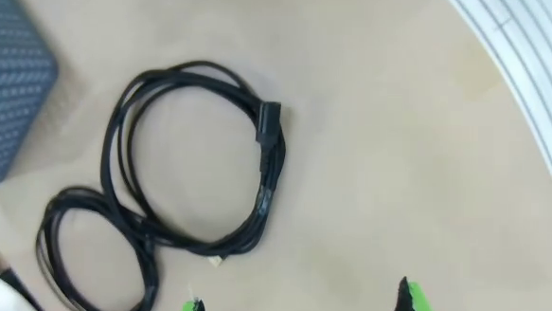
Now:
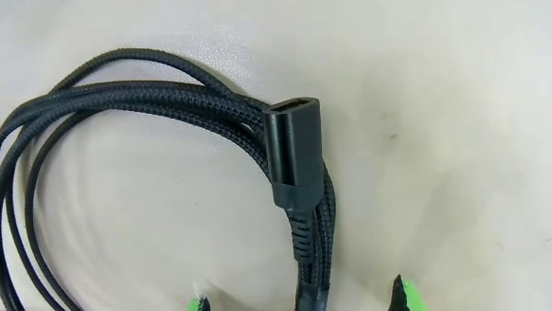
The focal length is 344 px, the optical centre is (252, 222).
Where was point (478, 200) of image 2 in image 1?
[362, 172]
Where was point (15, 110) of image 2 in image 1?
[144, 72]
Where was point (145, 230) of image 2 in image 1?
[193, 148]
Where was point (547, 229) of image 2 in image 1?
[411, 203]
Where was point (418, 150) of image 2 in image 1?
[330, 138]
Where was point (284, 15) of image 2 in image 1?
[282, 65]
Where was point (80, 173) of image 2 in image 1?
[169, 112]
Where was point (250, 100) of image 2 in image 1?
[257, 98]
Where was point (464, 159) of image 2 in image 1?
[355, 148]
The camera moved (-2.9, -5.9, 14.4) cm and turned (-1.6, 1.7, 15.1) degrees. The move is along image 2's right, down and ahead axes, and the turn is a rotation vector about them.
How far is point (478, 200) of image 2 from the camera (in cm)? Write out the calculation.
Same point in image 1: (362, 172)
Lens distortion: too large to triangulate
Depth by eye ≈ 12.3 cm
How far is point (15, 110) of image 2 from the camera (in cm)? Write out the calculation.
Same point in image 1: (144, 72)
Lens distortion: too large to triangulate
Depth by eye ≈ 11.9 cm
